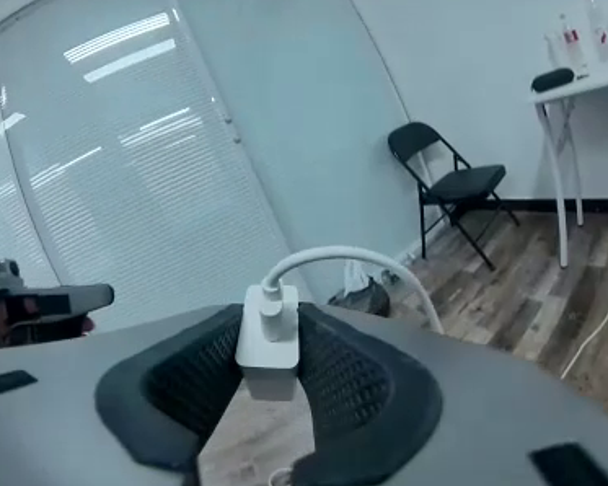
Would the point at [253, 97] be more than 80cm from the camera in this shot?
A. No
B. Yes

B

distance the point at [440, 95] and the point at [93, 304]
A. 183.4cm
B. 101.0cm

A

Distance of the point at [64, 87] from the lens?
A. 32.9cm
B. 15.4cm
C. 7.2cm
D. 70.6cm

D

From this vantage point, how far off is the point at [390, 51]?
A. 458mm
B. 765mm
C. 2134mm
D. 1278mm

D

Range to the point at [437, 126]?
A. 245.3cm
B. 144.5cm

B

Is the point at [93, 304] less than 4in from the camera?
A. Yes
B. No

B

